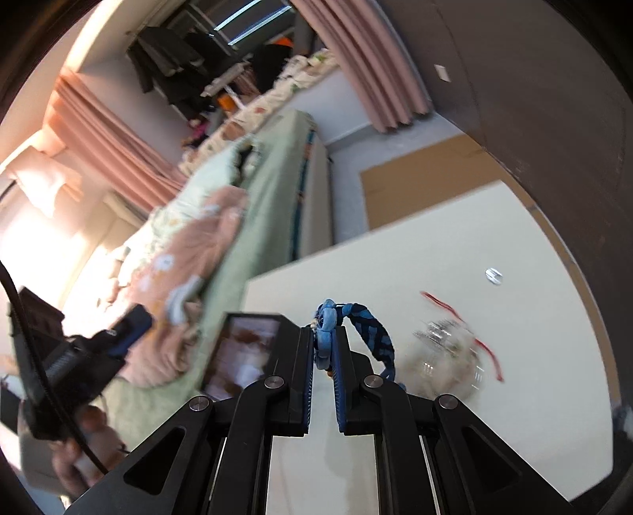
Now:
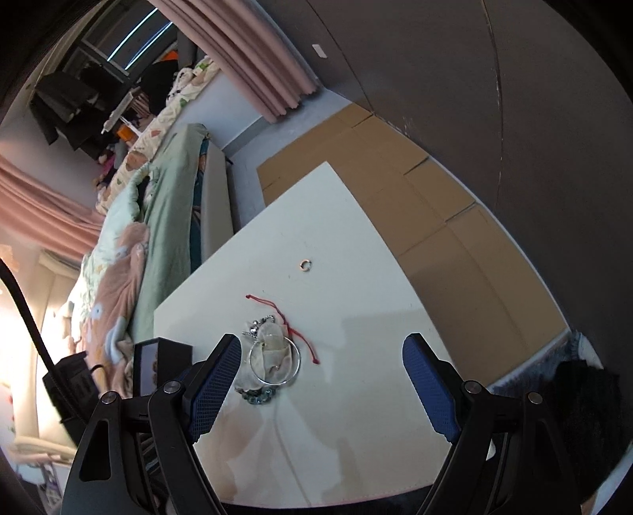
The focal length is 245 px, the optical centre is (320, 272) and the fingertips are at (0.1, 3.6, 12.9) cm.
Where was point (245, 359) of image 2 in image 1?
[416, 364]
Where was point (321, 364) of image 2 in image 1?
[506, 382]
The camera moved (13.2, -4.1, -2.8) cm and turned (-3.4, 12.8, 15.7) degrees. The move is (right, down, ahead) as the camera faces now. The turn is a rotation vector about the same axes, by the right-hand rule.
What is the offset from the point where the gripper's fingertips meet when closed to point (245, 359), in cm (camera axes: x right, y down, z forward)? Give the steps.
Match in image 1: (416, 364)
Lens distortion: too large to triangulate
Depth by eye ≈ 25.2 cm
Right of the camera ≈ -8.3 cm
Down from the camera ≈ 9.7 cm
Offset = (right, down, depth) - fingertips = (-8.3, 9.7, 25.2) - (0.1, 3.6, 12.9) = (-8.4, 6.1, 12.3) cm
Is that point where the fingertips would close? no
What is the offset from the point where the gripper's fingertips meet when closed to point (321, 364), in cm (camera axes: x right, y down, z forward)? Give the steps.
Match in image 1: (506, 382)
Lens distortion: too large to triangulate
Depth by eye ≈ 20.7 cm
Right of the camera ≈ 0.1 cm
Down from the camera ≈ 8.1 cm
Offset = (right, down, depth) - fingertips = (0.1, 8.1, 20.7) - (0.1, 3.6, 12.9) = (0.0, 4.5, 7.8) cm
Is that point where the fingertips would close? no
